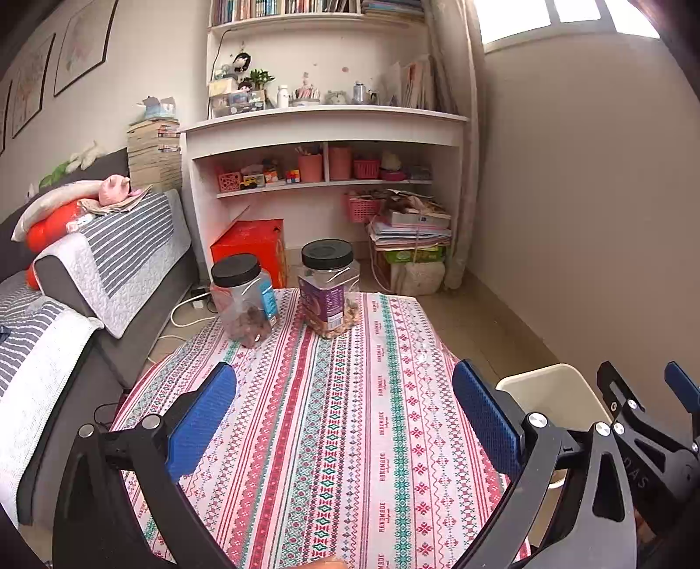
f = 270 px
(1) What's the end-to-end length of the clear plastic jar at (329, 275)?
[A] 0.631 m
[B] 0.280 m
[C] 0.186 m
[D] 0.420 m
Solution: C
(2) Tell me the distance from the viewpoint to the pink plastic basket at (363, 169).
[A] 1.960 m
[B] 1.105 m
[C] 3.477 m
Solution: B
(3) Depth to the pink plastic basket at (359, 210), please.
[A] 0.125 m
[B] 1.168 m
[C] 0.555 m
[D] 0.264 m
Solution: B
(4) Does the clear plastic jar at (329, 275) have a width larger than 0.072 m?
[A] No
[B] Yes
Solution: B
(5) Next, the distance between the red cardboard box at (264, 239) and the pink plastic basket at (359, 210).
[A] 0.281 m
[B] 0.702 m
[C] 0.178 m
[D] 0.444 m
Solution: D
